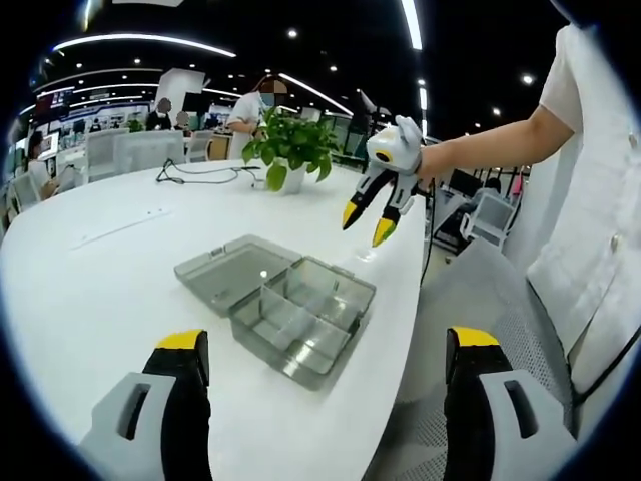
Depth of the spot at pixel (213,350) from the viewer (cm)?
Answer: 18.4 cm from the camera.
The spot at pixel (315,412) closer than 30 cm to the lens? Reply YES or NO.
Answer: YES
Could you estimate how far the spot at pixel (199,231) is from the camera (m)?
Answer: Depth: 0.386 m.
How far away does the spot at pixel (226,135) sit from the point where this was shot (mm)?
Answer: I'd say 4002 mm.
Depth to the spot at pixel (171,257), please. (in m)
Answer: The depth is 0.294 m.
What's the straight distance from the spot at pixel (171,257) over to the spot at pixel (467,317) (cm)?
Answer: Roughly 47.2 cm.
